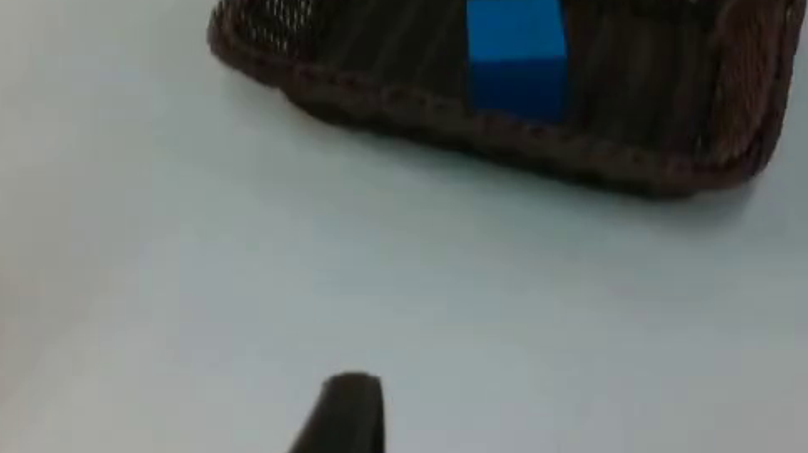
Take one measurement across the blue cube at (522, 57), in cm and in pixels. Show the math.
Real size: about 4.9 cm
Endpoints: (468, 60), (565, 56)
Size in the image = sqrt((565 - 468)^2 + (60 - 56)^2) = 97 px
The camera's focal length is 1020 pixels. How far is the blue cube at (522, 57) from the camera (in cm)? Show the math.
Distance = focal length * real size / size in the image = 1020 * 4.9 / 97 = 51.5 cm
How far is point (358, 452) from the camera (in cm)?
9.4
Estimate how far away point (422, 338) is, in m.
0.478
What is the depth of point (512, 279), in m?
0.498
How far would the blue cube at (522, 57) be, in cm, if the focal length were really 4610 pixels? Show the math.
Distance = focal length * real size / size in the image = 4610 * 4.9 / 97 = 232.9 cm
